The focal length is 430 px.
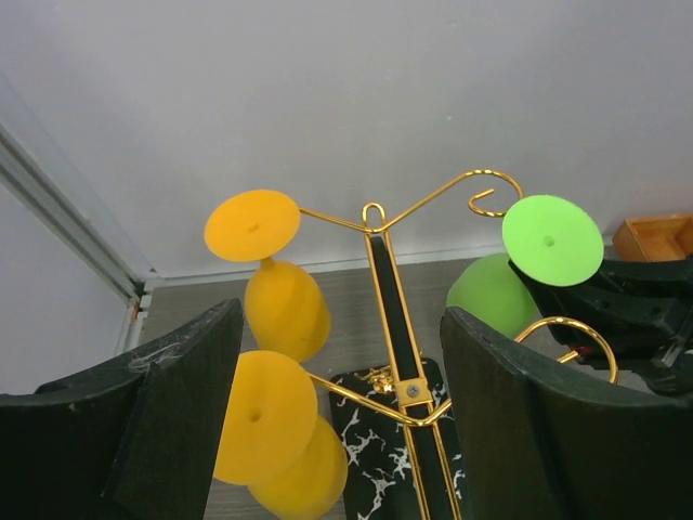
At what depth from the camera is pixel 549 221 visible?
31.7cm

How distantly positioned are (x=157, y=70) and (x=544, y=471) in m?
0.452

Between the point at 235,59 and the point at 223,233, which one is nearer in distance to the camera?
the point at 223,233

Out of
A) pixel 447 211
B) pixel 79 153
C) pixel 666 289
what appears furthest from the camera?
pixel 447 211

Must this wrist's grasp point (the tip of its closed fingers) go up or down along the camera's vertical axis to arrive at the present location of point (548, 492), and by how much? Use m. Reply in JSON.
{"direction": "down", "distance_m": 0.023}

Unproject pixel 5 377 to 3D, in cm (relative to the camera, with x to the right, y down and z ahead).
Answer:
(-36.7, 12.5, 45.1)

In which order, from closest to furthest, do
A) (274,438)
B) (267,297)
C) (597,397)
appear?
(597,397), (274,438), (267,297)

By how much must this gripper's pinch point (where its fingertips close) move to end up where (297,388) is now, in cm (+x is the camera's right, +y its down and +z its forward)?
(-2.7, 5.7, 9.9)

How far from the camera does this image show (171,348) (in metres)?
0.098

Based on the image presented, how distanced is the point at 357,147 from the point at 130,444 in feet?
1.489

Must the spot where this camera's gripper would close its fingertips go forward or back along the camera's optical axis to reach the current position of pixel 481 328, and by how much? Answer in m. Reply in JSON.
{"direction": "back", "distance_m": 0.033}

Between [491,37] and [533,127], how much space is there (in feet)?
0.421

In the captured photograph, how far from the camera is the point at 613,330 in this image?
0.955 ft

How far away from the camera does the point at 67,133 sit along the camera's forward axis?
17.83 inches

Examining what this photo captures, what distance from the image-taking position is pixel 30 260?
49.8 centimetres

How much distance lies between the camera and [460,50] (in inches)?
15.94

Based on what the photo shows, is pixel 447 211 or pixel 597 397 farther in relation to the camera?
pixel 447 211

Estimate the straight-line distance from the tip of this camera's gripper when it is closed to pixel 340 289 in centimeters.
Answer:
47.4

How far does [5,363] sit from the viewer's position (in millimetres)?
452

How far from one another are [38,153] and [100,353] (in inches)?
11.47

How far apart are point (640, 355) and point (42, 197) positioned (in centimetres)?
61.6

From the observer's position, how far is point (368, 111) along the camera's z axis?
1.488 ft

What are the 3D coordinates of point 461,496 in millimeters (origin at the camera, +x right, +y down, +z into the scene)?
(121, 247, 442)

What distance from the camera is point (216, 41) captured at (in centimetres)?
38.4

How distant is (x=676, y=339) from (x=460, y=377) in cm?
21.2

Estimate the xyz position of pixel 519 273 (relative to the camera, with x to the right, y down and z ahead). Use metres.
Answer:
(0.143, 0.010, 0.351)

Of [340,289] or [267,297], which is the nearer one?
[267,297]
